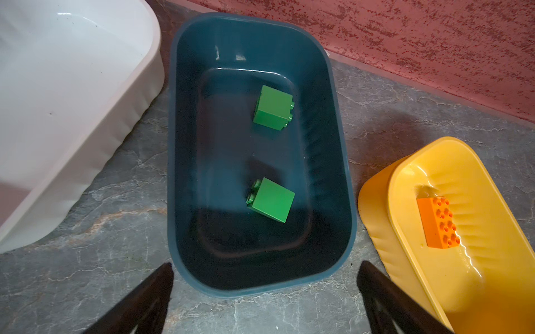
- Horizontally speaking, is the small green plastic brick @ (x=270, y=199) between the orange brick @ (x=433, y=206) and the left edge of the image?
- yes
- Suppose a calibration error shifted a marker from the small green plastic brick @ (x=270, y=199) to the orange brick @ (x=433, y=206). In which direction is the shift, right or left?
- right
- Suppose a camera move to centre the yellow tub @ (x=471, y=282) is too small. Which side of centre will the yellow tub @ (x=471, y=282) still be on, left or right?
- right
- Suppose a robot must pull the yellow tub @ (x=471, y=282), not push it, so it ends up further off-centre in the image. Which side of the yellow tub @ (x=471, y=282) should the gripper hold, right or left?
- right
